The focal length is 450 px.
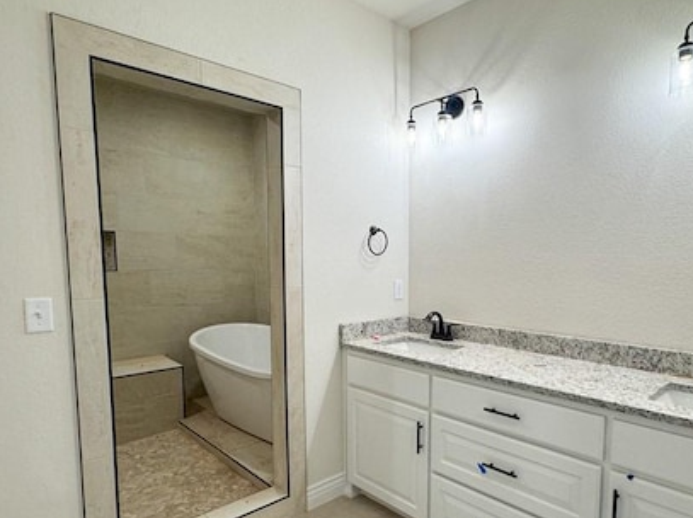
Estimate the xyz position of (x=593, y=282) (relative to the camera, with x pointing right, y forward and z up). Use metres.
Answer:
(1.14, 1.98, -0.11)

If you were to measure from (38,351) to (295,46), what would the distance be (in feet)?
5.70

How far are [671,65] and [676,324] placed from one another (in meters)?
1.05

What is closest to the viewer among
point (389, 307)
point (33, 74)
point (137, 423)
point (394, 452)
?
point (33, 74)

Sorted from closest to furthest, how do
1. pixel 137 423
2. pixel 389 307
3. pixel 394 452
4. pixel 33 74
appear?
1. pixel 33 74
2. pixel 394 452
3. pixel 389 307
4. pixel 137 423

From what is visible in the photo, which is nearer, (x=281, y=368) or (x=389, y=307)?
(x=281, y=368)

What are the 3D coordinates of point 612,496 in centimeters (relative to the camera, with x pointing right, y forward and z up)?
(90, 139, -80)

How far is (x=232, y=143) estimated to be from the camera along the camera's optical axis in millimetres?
4519

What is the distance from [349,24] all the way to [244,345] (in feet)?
9.31

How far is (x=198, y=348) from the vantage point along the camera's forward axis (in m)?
3.66

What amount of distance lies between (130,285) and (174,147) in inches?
48.7

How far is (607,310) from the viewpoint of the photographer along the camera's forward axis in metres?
1.93

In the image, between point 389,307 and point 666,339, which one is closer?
point 666,339

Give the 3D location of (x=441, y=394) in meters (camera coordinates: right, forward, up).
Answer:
(0.44, 1.96, -0.61)

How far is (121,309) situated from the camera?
3.85m

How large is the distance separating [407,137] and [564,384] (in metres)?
1.77

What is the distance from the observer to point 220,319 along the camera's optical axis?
171 inches

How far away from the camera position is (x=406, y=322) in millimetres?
2815

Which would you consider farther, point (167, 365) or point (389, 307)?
point (167, 365)

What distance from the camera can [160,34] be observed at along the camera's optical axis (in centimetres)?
197

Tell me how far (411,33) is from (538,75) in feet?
3.13

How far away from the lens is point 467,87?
256 centimetres

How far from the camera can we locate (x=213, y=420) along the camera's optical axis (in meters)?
3.61
